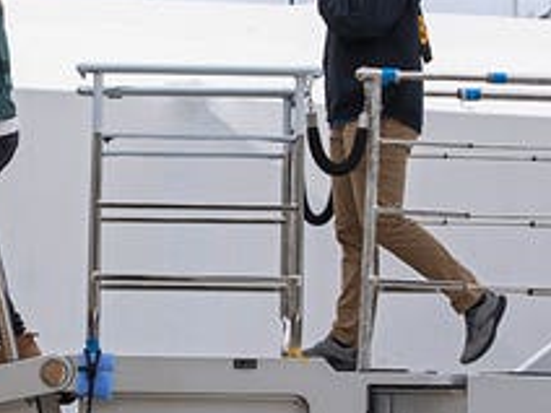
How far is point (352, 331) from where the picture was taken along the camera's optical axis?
658 cm

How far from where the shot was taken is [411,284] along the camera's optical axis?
6120 millimetres

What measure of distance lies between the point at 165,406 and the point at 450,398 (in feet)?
2.70

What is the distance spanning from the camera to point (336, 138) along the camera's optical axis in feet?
22.0

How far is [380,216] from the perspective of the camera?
640 cm

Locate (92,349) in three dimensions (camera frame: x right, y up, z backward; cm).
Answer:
(-50, -39, -612)

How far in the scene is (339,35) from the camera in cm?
665

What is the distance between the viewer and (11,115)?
22.0ft

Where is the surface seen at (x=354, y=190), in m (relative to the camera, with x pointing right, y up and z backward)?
(0.23, 0.05, -6.63)

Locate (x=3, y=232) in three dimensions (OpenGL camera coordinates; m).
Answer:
(-1.15, -0.11, -9.43)

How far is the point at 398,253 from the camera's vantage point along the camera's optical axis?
6.58 meters

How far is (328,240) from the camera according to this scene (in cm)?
989

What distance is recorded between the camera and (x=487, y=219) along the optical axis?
6315 millimetres
